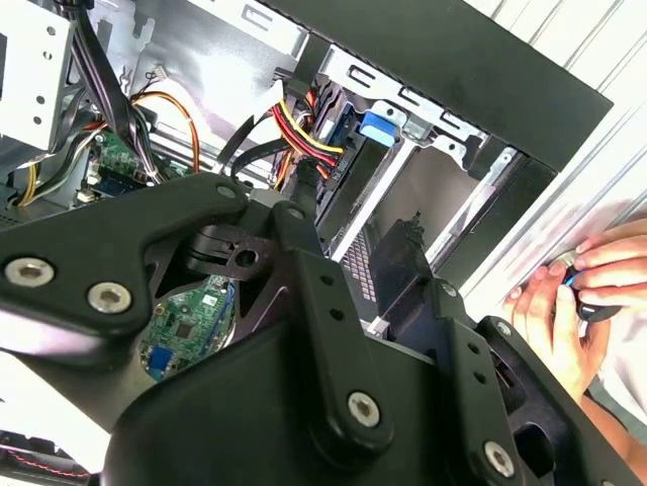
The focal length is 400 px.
From the lens, the spot at pixel (x=346, y=231) is about 226 mm away.
The depth of the spot at pixel (x=557, y=223) minus the depth of the spot at pixel (x=255, y=397) comes out to 339 mm.
The z-distance from the camera to the spot at pixel (x=375, y=19) is 154 mm.
The direct distance between the spot at pixel (x=255, y=397) and the spot at pixel (x=346, y=231) works out to 166 mm.
The spot at pixel (x=181, y=463) has a depth from the camera of 52 mm.
